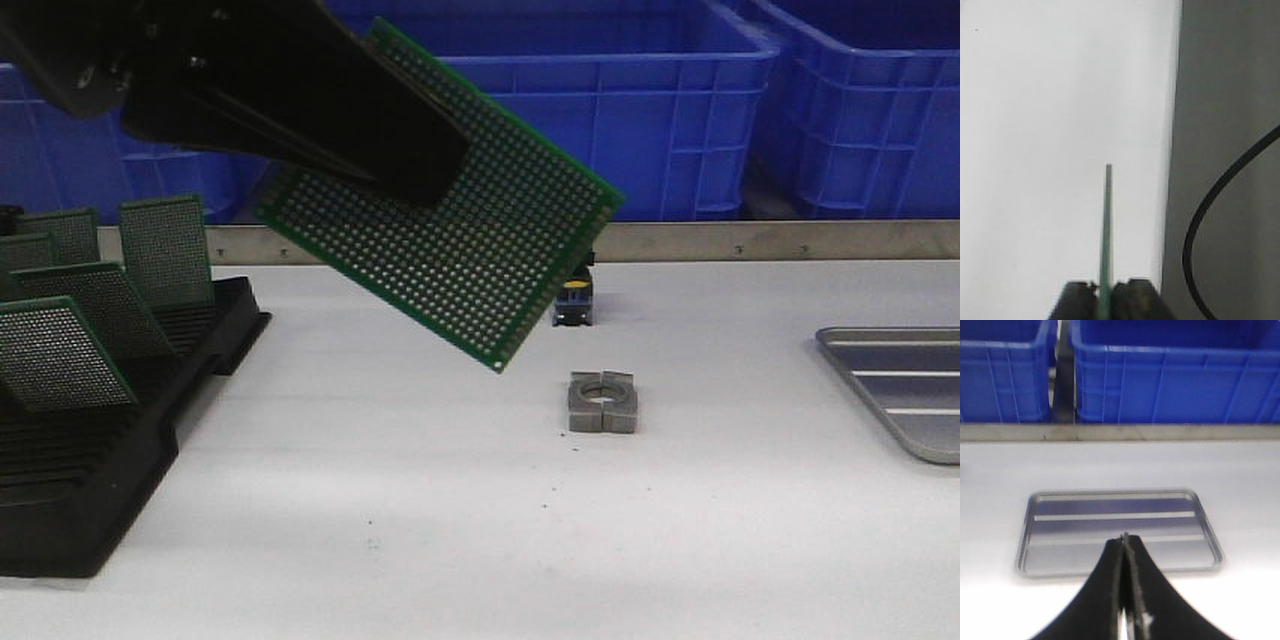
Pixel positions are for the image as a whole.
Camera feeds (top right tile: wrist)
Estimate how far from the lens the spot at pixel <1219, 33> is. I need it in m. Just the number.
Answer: 1.701
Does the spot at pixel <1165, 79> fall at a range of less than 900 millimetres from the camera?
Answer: yes
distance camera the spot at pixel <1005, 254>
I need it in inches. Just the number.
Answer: 13.5
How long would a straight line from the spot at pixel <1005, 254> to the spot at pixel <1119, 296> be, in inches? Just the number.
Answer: 9.5
